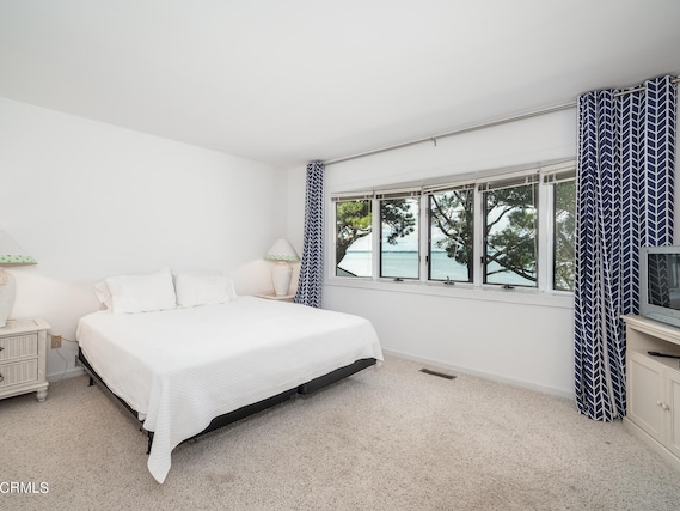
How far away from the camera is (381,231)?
423cm

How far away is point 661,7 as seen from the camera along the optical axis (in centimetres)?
178

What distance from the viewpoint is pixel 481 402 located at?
2.73 m

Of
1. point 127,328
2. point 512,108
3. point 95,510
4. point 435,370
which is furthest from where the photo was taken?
point 435,370

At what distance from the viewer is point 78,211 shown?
9.95 feet

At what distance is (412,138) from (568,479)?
120 inches

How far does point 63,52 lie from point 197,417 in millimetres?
2335

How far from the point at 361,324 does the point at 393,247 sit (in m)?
1.46

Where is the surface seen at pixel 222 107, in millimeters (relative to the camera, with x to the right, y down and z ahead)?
(-1003, -1261, 2825)

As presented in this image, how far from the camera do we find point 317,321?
9.19 feet

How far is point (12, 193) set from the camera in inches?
106

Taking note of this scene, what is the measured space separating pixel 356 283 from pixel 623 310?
2.50 metres

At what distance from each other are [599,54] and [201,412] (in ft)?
10.3

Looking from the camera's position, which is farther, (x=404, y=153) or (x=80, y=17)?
(x=404, y=153)

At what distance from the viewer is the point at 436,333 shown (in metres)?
3.58

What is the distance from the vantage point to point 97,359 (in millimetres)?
2367

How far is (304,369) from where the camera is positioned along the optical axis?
93.9 inches

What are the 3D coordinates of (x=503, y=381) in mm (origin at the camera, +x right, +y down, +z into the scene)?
(1480, 1142, 3158)

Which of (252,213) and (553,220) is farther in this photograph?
(252,213)

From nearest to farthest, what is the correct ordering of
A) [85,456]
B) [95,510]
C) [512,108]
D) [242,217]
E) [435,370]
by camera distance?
[95,510] < [85,456] < [512,108] < [435,370] < [242,217]

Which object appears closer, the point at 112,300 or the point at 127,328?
the point at 127,328

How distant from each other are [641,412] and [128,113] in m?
4.48

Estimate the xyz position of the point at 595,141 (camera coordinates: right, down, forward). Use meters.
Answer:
(1.89, -0.84, 2.61)
